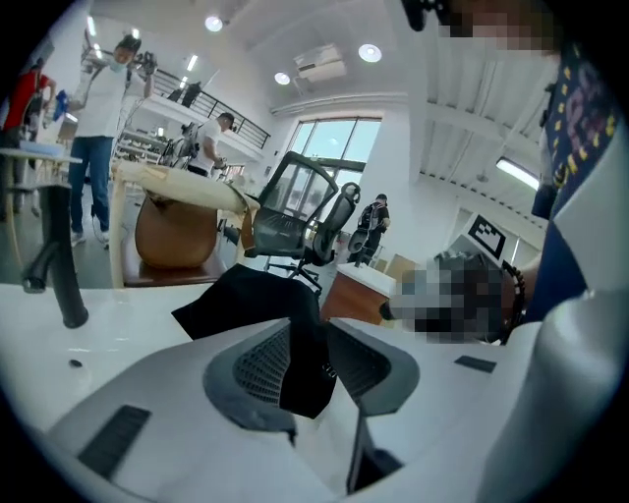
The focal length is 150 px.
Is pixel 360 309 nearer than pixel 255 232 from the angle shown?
No

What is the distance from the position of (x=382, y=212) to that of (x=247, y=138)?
17.905 ft

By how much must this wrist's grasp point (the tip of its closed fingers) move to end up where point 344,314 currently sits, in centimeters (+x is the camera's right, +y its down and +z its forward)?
(21.5, 39.3, 84.0)

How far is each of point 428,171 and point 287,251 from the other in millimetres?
3507

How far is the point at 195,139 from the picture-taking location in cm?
111.7

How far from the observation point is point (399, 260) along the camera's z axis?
293.4cm

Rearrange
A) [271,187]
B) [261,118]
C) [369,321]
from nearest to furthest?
[271,187], [369,321], [261,118]

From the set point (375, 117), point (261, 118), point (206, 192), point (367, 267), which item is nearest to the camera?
point (206, 192)

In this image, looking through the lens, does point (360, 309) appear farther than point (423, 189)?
No

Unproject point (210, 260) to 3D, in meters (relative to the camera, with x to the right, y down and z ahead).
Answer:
(-0.384, 0.044, 0.502)

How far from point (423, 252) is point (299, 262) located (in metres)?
2.766

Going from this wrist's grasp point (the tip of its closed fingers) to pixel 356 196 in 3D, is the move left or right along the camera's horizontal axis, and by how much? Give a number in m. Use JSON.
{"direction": "right", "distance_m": 0.432}

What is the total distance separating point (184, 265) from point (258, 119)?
6527mm

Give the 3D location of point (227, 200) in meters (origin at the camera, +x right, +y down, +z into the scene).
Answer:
(-0.194, -0.112, 0.307)

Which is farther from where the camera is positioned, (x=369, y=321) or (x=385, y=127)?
(x=385, y=127)

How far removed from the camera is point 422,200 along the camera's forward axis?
2734 millimetres

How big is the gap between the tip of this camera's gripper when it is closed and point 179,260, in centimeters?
46.8

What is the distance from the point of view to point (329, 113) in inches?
152.95

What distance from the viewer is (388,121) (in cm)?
293.1

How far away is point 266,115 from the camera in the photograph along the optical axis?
4.412 m

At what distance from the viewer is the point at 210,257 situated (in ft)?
1.698

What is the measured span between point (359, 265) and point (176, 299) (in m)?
1.180

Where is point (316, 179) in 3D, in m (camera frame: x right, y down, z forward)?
(0.031, -0.410, 0.817)

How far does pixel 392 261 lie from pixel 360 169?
2.618 metres

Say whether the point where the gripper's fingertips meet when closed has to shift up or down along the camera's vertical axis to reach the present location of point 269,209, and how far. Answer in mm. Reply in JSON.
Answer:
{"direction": "up", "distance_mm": 280}

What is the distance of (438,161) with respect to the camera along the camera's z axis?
2.028 m

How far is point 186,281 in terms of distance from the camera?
0.350 m
